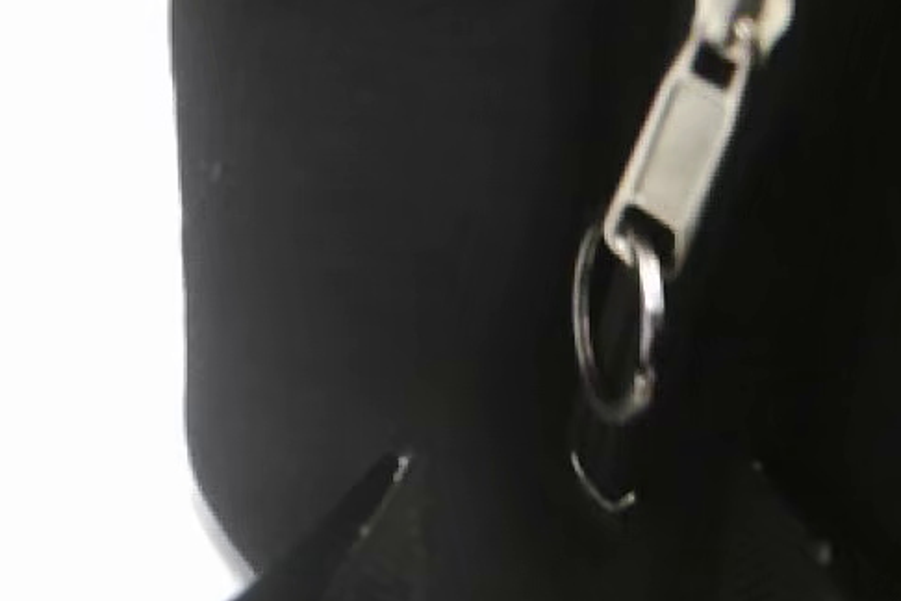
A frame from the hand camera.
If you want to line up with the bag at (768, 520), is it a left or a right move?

right

